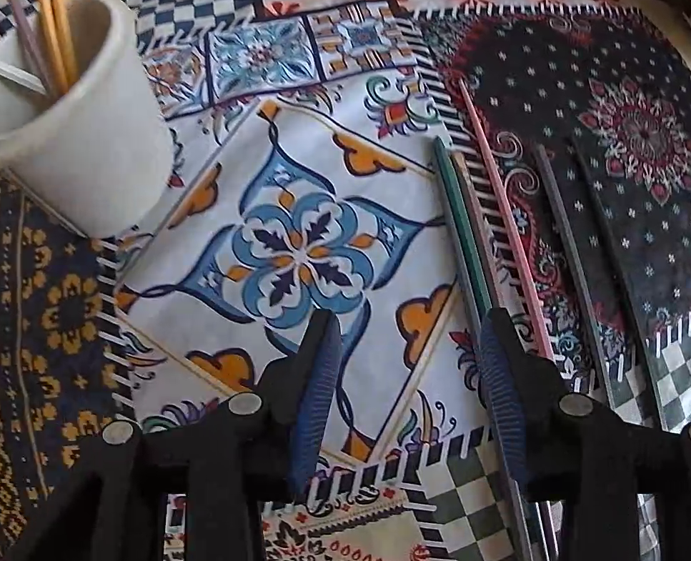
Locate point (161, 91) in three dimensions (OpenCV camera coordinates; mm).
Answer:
(-120, -111, 240)

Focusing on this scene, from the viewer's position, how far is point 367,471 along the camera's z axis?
0.182 metres

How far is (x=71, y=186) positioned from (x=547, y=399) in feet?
0.618

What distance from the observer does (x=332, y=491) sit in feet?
0.588

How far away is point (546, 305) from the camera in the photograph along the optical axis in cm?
20.4

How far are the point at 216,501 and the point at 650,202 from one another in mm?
277

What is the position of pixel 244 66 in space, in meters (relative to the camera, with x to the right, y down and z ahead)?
(-0.068, -0.130, 0.247)

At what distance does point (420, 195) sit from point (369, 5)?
15.6cm

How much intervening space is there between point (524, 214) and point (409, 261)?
70 mm

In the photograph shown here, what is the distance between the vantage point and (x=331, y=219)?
0.217m

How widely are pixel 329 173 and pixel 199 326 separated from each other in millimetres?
102

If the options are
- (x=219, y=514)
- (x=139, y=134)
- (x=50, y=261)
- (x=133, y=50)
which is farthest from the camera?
(x=50, y=261)

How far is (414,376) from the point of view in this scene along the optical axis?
0.195 m

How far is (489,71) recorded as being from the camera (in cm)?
25.0

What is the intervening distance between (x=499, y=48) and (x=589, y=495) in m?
0.288

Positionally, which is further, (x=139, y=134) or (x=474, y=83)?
(x=474, y=83)

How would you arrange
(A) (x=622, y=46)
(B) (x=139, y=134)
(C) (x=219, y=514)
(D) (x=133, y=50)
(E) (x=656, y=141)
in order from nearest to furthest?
(C) (x=219, y=514) < (D) (x=133, y=50) < (B) (x=139, y=134) < (E) (x=656, y=141) < (A) (x=622, y=46)

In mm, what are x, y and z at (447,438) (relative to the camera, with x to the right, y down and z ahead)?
(43, 73, 186)

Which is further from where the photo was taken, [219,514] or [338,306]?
[338,306]

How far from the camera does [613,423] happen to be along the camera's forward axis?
0.069m

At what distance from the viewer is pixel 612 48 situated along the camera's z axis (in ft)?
0.869

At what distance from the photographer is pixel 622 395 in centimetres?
19.0

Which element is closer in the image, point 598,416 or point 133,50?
point 598,416
